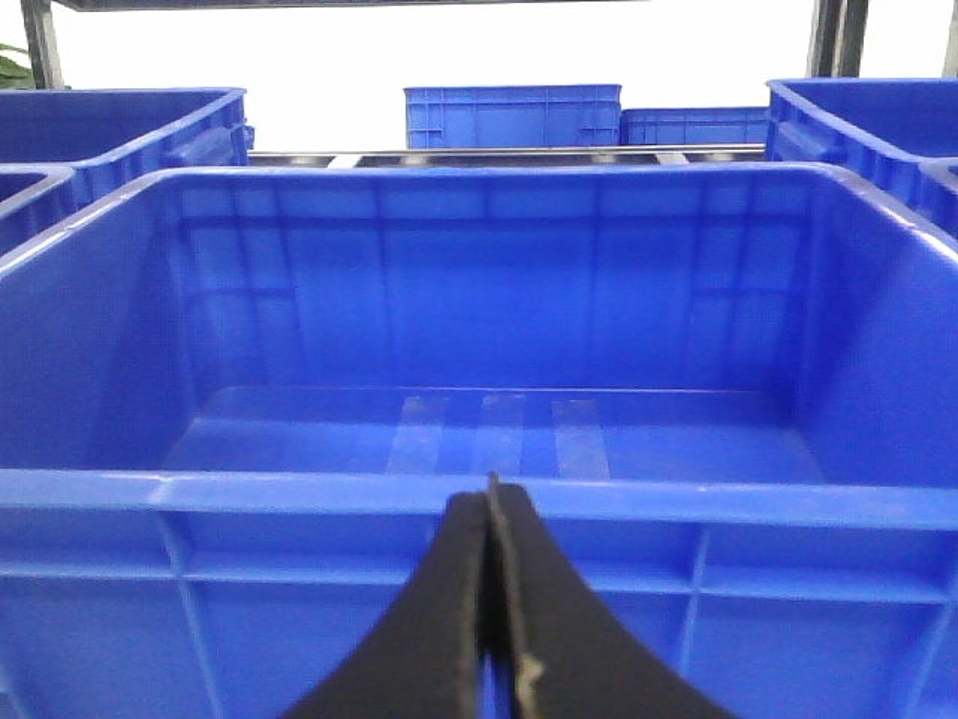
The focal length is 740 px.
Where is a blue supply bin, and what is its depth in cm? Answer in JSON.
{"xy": [536, 116], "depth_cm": 144.1}
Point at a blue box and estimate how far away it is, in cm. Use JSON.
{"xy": [117, 128], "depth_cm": 78.1}
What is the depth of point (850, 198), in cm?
40.7
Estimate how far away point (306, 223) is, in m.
0.48
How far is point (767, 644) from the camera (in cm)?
20.5
